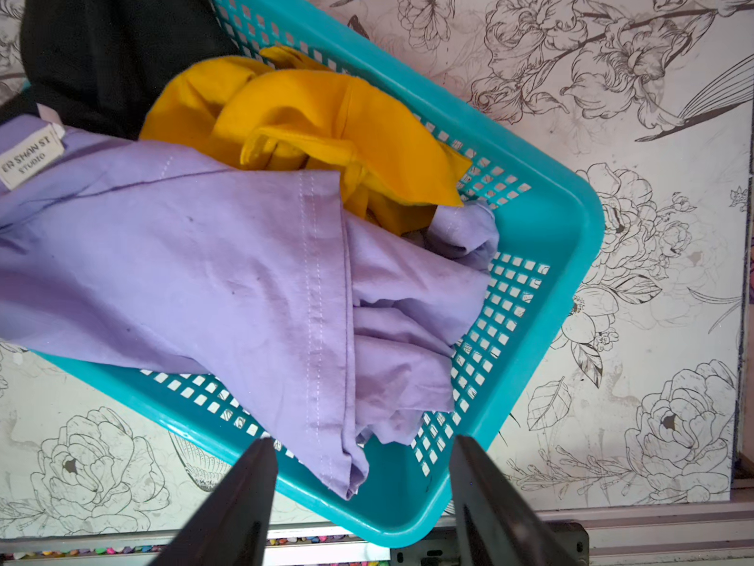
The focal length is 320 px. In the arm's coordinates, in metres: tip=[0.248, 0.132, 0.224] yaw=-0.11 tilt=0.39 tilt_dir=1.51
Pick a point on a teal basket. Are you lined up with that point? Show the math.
Teal basket: at (546, 205)
Where the gripper would land: (368, 350)
Offset right in the picture ≈ 0.119 m
Offset up in the picture ≈ 0.087 m
Picture right, in the arm's axes = (cos(yaw), sin(yaw)) = (cos(-0.11), sin(-0.11)) = (0.994, -0.110)
Picture up, in the arm's axes = (-sin(yaw), cos(yaw)) = (0.110, 0.994)
Move = offset right × picture right + offset up × picture up = 0.119 × (0.994, -0.110) + 0.087 × (0.110, 0.994) = (0.128, 0.073) m
Goal = tip + move = (0.248, 0.132) + (0.128, 0.073) = (0.376, 0.205) m
Distance to move = √(0.128² + 0.073²) = 0.147 m
Lined up (within 0.02 m)? 0.147 ≥ 0.02, so no
